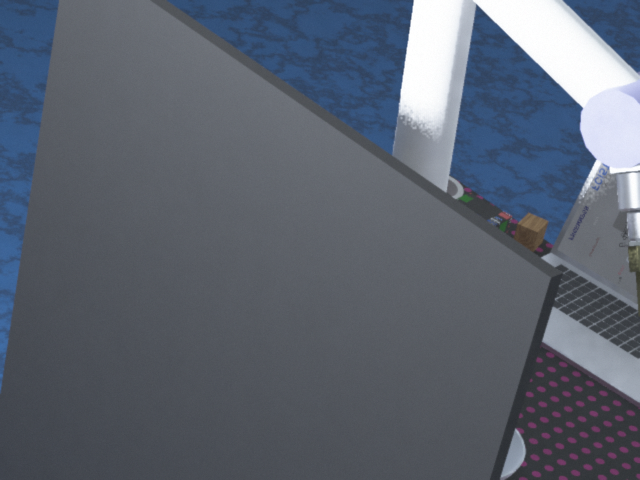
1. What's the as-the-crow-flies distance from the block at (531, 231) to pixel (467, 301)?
1.04 meters.
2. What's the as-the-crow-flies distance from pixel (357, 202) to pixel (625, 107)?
0.48 meters.
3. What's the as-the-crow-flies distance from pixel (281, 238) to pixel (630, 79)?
0.55 meters.
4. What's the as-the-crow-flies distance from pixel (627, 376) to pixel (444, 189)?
0.41 meters.
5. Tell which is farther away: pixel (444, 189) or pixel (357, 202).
Pixel (444, 189).
